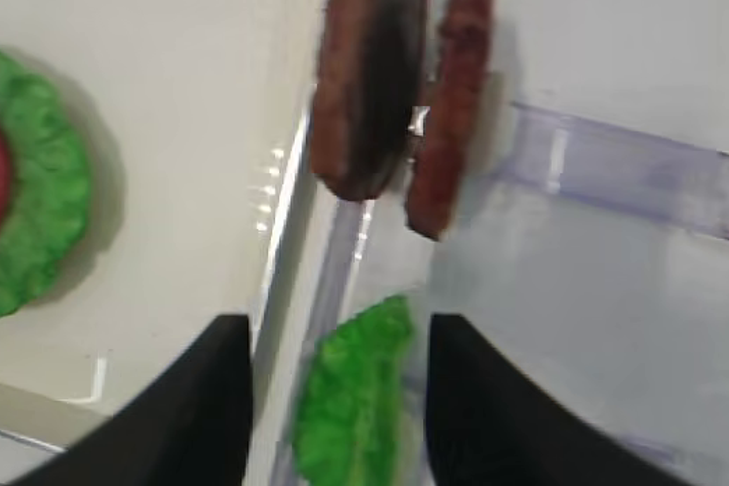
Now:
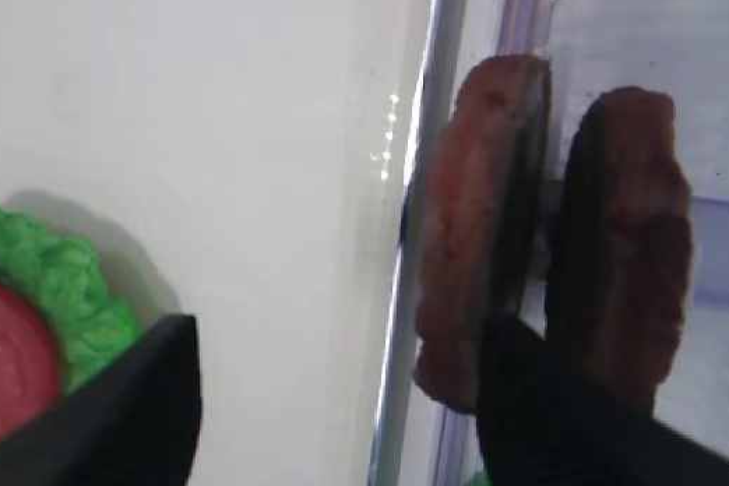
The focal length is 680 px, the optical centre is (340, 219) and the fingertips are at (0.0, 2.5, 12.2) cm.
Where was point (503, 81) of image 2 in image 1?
out of view
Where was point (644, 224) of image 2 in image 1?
[460, 29]
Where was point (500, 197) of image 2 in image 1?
[371, 18]
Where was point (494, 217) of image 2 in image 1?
[368, 26]
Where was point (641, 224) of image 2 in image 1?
[458, 29]
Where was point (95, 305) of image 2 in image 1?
[52, 130]
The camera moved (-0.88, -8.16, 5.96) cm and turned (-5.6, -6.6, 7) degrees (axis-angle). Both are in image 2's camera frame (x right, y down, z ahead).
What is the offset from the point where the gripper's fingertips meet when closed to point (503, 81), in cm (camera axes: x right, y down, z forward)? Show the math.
Same point in image 1: out of view, so can't triangulate
Depth: about 15.4 cm
Right of the camera = (x - centre x) * depth / focal length = (503 - 340) * 15.4 / 680 = 3.7 cm
Down from the camera = (y - centre y) * depth / focal length = (81 - 219) * 15.4 / 680 = -3.1 cm
From the fingertips = (right, down, depth) - fingertips = (3.7, -3.1, 15.4) - (0.0, 2.5, 12.2) = (3.7, -5.6, 3.2) cm
Would the fingertips close on that exact spot? no
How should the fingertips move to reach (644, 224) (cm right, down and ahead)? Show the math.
Same point in image 1: (460, 29)
Lens distortion: small
With the camera's turn undone = (460, 29) rotated by (5.6, 6.6, -7) degrees = (518, -70)
Parallax in y = -70 - 224 = -294 px
Pixels from centre = -70 - 219 = -289 px
Depth = (focal length * move down - pixels from centre * move ahead) / parallax = (680 * (-8.16) - (-289) * 5.96) / (-294) = (-5548.8 - (-1722.44)) / (-294) = -3826.36 / (-294) = 13.0 cm
Right of the camera = (x - centre x) * depth / focal length = (644 - 340) * 13.0 / 680 = 5.8 cm
Down from the camera = (y - centre y) * depth / focal length = (224 - 219) * 13.0 / 680 = 0.1 cm
From the fingertips = (right, down, depth) - fingertips = (5.8, 0.1, 13.0) - (0.0, 2.5, 12.2) = (5.8, -2.4, 0.8) cm
Would the fingertips close on that exact spot? no
